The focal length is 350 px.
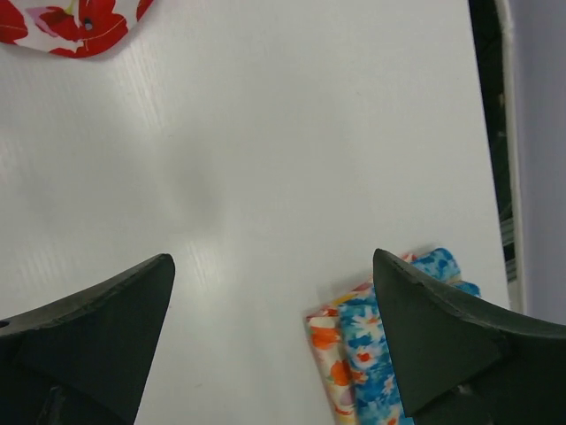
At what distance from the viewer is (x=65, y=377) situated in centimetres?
7.6

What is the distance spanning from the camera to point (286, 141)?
378 mm

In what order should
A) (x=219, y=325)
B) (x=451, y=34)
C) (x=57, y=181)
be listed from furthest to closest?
(x=451, y=34) > (x=219, y=325) > (x=57, y=181)

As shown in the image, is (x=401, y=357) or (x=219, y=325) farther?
(x=219, y=325)

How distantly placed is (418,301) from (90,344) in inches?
3.46

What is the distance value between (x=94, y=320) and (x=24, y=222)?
27.3 cm

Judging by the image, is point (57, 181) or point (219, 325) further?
point (219, 325)

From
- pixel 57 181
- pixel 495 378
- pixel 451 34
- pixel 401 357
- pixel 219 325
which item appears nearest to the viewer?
pixel 495 378

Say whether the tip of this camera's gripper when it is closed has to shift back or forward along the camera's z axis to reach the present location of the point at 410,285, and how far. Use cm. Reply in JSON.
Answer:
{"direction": "back", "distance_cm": 4.4}

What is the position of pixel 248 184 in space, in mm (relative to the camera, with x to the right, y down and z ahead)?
(-38, -32, 365)

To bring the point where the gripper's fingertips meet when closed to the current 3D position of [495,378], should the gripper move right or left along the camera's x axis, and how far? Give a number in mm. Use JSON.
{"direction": "right", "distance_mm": 44}

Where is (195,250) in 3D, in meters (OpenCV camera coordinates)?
(-0.090, 0.035, 0.349)

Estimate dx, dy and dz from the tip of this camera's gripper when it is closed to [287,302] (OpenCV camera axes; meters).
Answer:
(0.009, 0.078, 0.240)

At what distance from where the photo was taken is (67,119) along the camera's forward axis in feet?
0.994

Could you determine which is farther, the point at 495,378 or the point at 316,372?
the point at 316,372

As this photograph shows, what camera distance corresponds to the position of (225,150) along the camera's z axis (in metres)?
0.354

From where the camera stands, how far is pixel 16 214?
294 millimetres

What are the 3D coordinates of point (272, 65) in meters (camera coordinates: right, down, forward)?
(-0.013, -0.158, 0.368)

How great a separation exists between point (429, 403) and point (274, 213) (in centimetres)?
29.4

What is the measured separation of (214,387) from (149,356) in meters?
0.277

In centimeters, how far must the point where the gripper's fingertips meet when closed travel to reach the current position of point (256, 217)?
22.4

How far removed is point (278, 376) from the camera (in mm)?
390

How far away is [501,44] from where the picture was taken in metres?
0.503

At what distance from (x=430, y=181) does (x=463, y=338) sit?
0.413 meters

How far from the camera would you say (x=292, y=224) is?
0.386 metres

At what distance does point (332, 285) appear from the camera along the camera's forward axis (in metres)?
0.409

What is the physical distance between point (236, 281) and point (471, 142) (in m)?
0.368
